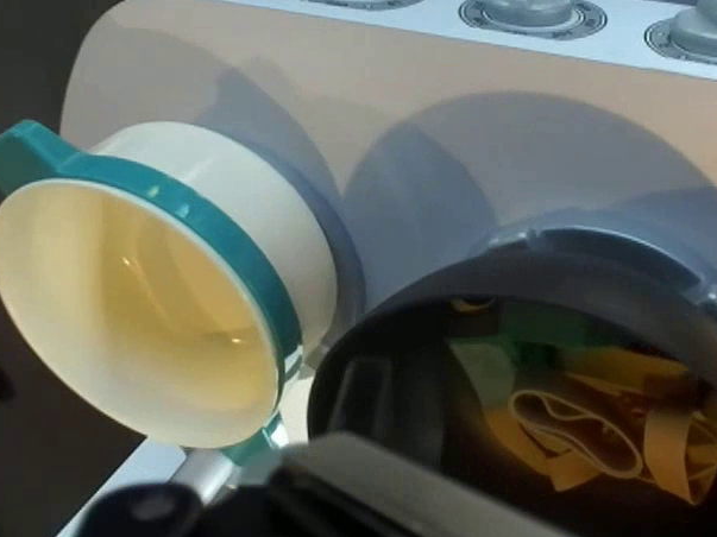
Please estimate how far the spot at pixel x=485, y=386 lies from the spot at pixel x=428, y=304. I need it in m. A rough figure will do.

0.06 m

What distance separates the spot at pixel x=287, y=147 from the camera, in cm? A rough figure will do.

37 cm

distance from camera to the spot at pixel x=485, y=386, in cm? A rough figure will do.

32 cm

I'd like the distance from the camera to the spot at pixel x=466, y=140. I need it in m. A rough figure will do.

0.33 m

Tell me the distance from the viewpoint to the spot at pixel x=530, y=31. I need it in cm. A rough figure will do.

31 cm

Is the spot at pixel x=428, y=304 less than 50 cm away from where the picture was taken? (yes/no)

yes

